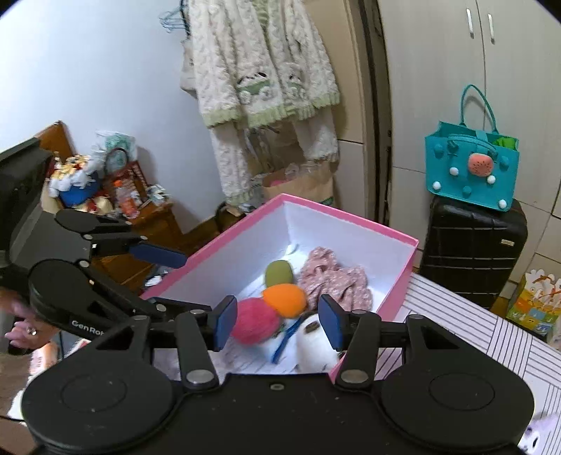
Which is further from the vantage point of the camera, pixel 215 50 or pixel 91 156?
pixel 91 156

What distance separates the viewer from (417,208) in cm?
93.7

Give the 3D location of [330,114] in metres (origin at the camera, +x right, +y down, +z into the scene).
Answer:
(0.231, -0.557, 1.022)

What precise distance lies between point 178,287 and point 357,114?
3.352 feet

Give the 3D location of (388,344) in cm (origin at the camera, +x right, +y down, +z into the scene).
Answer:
(4.4, 4.0, 9.1)

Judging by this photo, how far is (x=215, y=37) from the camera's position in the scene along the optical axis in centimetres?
60.1

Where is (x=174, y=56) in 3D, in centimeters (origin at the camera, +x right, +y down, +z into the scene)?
(-52.4, -96.0, 101.5)

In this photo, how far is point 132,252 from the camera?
20.6 cm

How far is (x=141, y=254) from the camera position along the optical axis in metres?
0.212

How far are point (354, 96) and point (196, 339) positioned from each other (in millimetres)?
1117

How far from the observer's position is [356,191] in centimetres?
123.4

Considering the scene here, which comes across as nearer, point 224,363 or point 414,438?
point 414,438

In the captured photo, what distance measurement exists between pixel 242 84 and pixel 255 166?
2.114 ft

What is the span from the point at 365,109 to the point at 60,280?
113.6 cm

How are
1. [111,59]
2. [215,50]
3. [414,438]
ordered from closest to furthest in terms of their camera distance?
[414,438] < [215,50] < [111,59]

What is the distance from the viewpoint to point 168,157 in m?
1.261

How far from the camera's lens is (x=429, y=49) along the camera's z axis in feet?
1.768

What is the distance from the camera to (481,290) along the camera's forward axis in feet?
2.254

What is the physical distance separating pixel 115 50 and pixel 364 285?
1.397 m

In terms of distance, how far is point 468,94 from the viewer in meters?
0.547

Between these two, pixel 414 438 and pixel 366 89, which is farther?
pixel 366 89

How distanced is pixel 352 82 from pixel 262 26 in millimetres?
431

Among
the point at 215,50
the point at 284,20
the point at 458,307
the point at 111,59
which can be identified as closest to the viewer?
the point at 458,307
